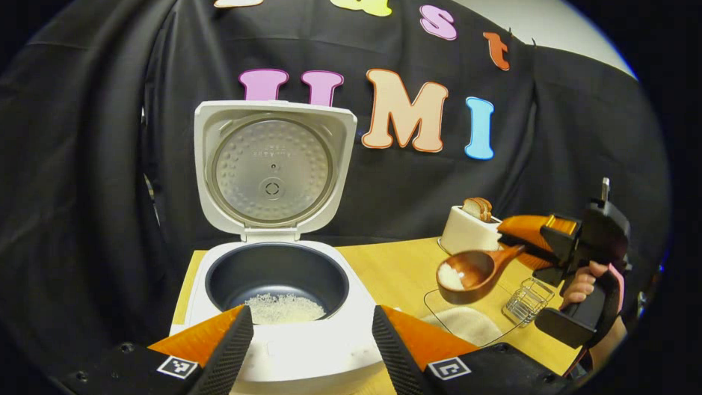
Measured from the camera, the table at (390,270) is 608 mm away.
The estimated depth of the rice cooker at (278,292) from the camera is 377 mm.
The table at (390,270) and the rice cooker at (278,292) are 331 mm apart.
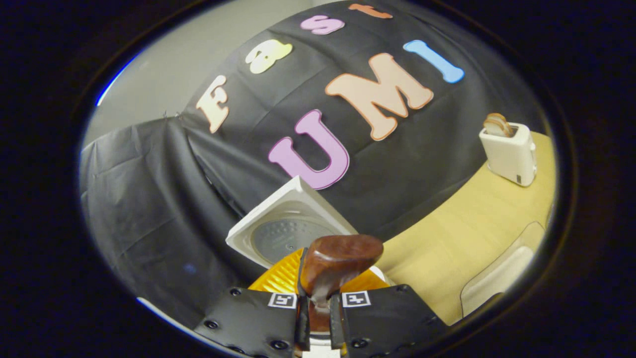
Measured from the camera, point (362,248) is 60 mm away.
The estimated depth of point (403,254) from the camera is 411 mm.
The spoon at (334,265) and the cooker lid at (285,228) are 205 mm apart.
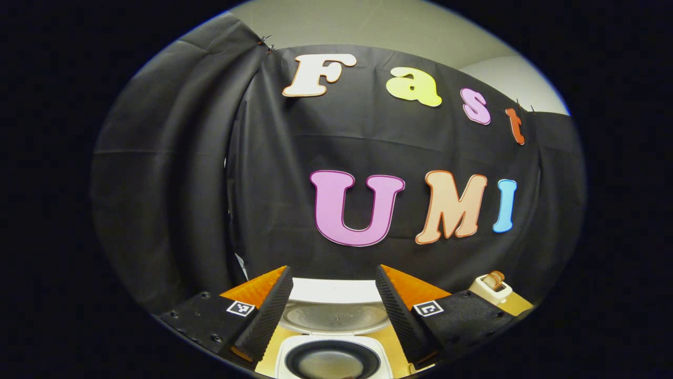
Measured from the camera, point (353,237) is 534 mm away.
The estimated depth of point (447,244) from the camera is 517 mm.
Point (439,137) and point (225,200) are 747 mm apart.
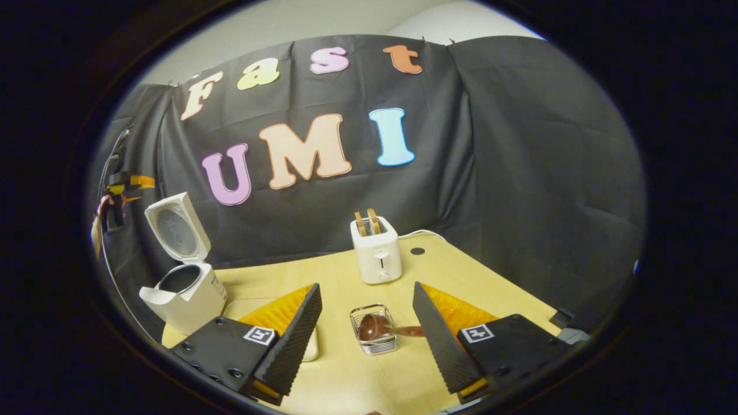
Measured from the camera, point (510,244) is 714 mm away.
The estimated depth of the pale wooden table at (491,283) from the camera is 413 mm.
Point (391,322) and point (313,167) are 700 mm apart.
